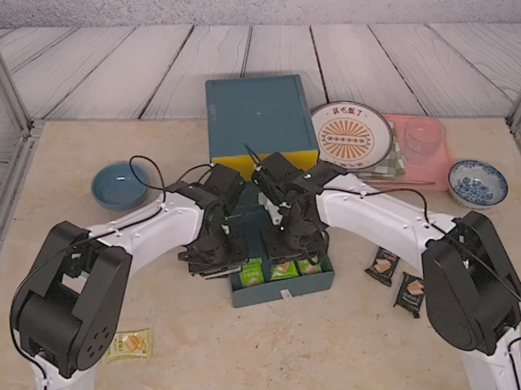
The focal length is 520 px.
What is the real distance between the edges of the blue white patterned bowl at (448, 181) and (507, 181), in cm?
11.2
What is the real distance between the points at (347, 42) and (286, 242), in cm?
49.6
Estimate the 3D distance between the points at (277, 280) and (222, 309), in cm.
11.6
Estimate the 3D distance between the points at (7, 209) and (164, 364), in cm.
49.3
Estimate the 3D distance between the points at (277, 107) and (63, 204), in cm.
49.9
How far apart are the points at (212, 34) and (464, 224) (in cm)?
69.7
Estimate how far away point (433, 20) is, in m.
1.078
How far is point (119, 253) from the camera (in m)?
0.530
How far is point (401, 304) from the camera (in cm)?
92.4
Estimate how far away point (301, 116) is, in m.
0.941
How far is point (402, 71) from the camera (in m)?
1.172
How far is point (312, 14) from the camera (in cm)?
106.4
